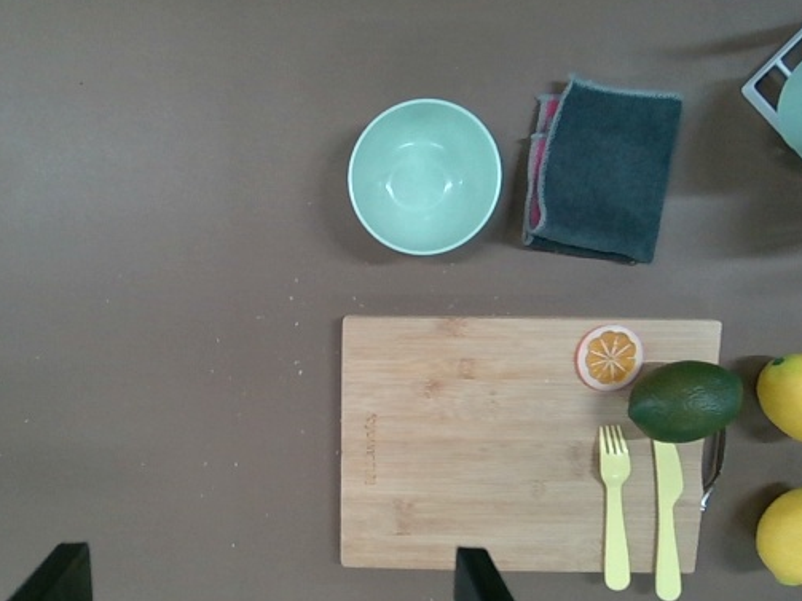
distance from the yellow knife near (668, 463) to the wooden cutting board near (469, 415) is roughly 184 mm
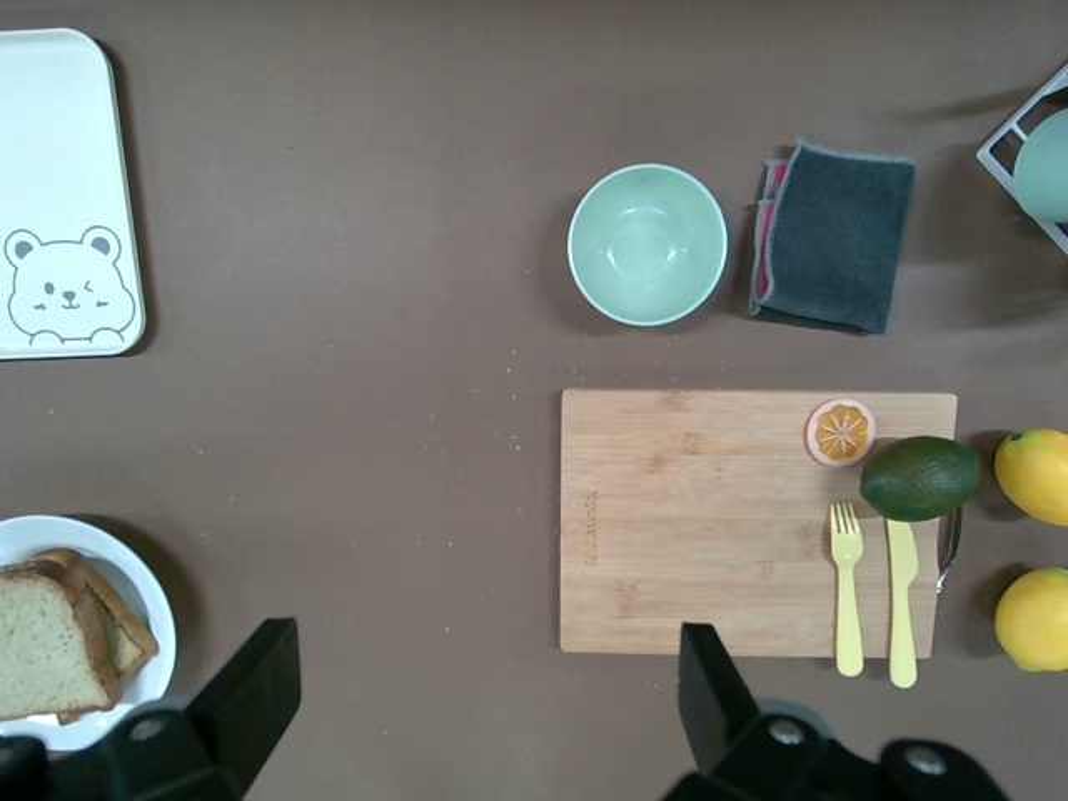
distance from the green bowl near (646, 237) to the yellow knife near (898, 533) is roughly 331 mm
